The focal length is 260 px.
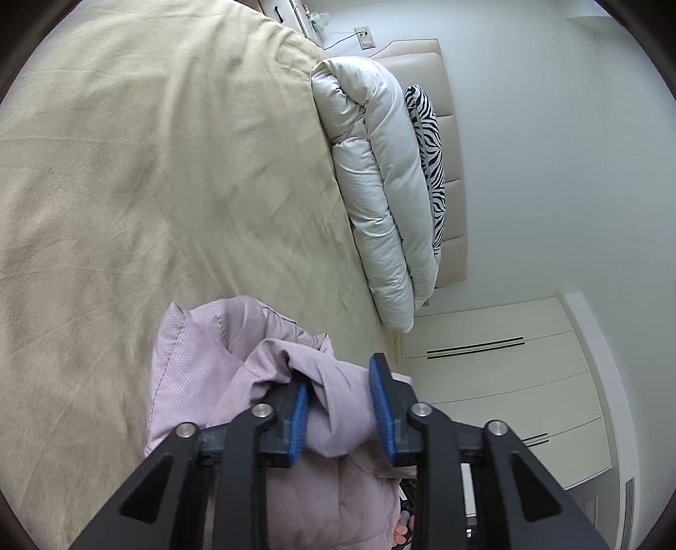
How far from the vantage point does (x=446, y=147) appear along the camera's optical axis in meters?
1.310

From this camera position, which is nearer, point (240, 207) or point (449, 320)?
point (240, 207)

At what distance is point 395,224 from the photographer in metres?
0.766

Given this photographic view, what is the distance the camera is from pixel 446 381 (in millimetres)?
2029

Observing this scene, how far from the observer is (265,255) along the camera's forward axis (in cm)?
28.3

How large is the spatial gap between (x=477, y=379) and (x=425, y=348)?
596mm

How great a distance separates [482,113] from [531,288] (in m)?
1.810

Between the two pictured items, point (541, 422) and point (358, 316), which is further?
point (541, 422)

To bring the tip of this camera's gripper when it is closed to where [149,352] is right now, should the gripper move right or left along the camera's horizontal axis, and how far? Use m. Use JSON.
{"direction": "left", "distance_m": 0.112}

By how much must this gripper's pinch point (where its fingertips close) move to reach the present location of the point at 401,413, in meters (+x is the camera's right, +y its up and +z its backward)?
(0.020, -0.003, 0.057)

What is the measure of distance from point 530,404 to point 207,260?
238.0 centimetres

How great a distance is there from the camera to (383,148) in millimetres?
608

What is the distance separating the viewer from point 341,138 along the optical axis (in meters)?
0.612

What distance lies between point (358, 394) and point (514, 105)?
197.9 cm

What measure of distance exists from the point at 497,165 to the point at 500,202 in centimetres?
29.7

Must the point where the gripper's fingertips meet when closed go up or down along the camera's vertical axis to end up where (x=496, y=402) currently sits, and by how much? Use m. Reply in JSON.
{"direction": "down", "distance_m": 0.875}

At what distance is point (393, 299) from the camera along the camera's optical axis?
88.9cm

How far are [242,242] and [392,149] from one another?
0.550 m

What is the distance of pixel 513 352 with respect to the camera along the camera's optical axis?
195.5cm

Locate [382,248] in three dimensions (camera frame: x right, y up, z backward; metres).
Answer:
(0.135, 0.135, -0.777)

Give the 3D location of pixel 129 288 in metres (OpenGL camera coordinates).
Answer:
(-0.119, 0.002, -0.112)

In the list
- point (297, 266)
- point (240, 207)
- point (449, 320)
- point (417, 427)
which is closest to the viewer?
point (417, 427)

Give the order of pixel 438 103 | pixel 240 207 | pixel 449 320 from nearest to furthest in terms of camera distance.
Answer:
pixel 240 207, pixel 438 103, pixel 449 320

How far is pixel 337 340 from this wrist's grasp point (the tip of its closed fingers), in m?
0.367

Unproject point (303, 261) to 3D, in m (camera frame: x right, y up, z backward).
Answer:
(-0.053, 0.047, -0.387)

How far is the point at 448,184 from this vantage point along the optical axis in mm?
1469

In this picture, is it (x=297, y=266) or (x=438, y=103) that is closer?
(x=297, y=266)
